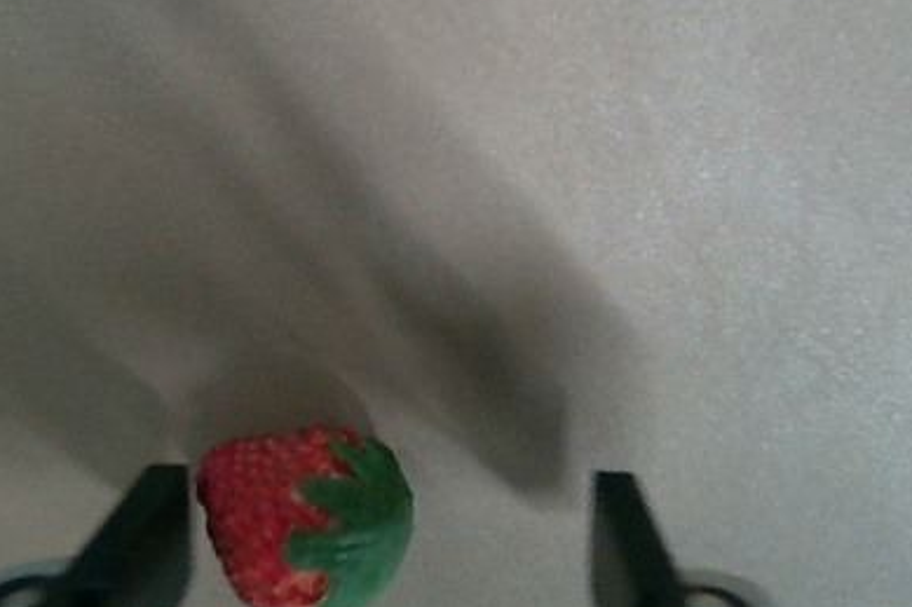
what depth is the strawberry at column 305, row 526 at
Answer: about 5.4 inches
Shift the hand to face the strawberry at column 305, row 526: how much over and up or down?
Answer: left 0.4 inches, then up 0.6 inches
